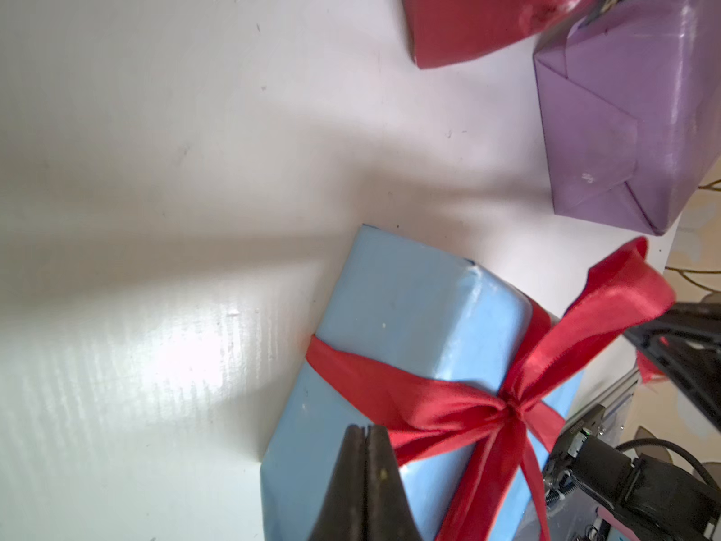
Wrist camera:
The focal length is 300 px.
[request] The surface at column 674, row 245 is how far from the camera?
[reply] 55.8 centimeters
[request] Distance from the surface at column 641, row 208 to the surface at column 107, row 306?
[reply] 30.6 centimeters
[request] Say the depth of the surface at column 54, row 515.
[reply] 11.8 centimeters
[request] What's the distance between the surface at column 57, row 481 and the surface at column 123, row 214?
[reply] 9.8 centimeters
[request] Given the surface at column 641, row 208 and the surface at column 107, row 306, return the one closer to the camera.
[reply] the surface at column 107, row 306
